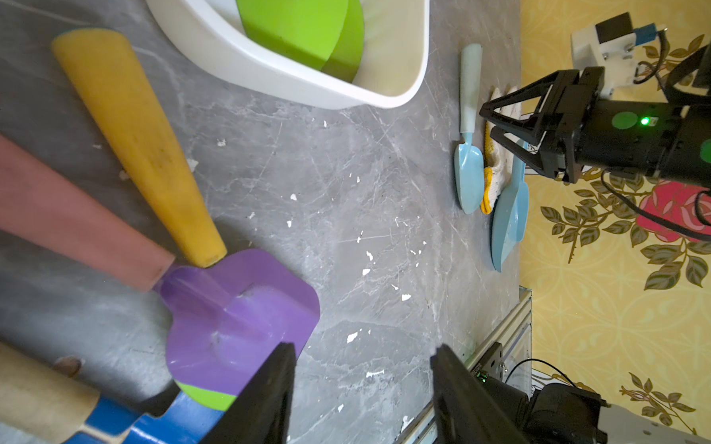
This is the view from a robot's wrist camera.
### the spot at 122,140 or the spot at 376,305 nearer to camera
the spot at 122,140

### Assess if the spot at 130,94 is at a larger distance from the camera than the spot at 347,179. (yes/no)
no

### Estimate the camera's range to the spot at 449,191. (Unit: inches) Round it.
14 inches

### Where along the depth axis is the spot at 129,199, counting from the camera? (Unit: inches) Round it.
5 inches

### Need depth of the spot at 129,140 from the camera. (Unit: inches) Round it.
4 inches

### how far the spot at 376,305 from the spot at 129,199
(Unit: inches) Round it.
8 inches

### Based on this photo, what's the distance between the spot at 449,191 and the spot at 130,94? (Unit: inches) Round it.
13 inches

